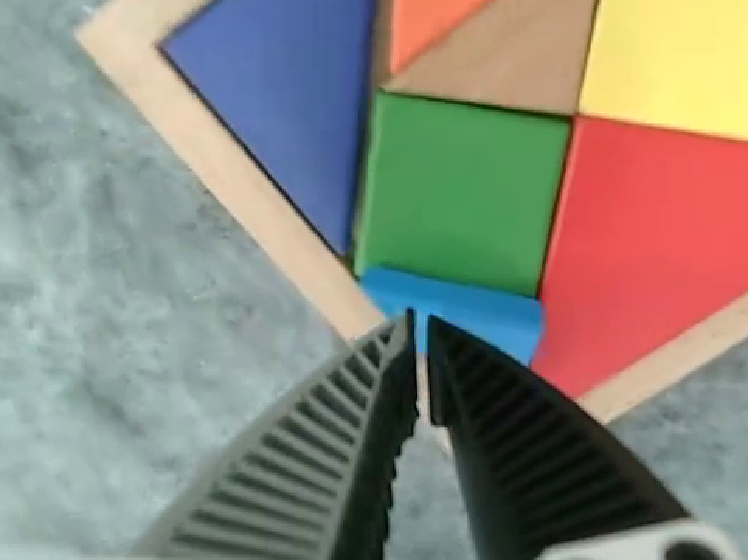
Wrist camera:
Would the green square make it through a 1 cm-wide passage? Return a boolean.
False

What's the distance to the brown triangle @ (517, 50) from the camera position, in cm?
12.3 cm.

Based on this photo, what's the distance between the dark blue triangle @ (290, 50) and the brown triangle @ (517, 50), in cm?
3.9 cm.

